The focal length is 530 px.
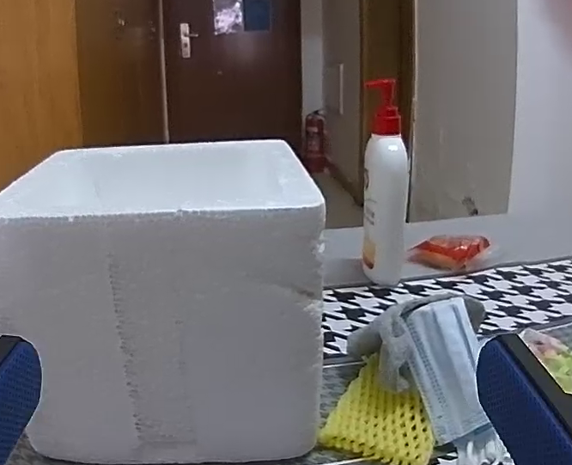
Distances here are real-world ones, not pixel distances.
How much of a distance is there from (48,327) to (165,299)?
65 millimetres

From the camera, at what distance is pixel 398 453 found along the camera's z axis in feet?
0.951

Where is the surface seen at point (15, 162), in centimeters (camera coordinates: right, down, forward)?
(-79.8, -19.6, 140.5)

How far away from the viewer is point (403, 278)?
537mm

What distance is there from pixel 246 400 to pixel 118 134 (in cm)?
185.8

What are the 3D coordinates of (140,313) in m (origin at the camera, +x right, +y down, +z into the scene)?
(-0.071, 0.041, 0.253)

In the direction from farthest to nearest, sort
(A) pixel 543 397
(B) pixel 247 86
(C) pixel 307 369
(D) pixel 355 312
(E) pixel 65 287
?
(B) pixel 247 86 > (D) pixel 355 312 > (C) pixel 307 369 > (E) pixel 65 287 > (A) pixel 543 397

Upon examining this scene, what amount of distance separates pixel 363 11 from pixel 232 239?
2.832 m

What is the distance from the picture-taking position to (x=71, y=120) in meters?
1.389

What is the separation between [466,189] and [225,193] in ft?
5.253

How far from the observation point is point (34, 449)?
28.2 cm

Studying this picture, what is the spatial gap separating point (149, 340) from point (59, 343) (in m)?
0.048

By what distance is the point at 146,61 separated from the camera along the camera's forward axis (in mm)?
2907

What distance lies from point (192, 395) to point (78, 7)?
53.86 inches

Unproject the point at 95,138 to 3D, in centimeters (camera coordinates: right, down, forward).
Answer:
(-59.7, -28.8, 156.9)

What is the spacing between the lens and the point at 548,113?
1.468 metres

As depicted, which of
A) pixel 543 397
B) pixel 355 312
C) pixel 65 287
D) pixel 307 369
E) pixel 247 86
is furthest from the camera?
pixel 247 86

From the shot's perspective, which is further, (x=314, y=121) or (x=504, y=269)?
(x=314, y=121)

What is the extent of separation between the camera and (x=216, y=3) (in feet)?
11.933

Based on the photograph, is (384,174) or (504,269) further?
(504,269)

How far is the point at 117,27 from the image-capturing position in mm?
1934

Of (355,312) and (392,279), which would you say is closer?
(355,312)

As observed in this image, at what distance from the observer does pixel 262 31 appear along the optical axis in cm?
375.7
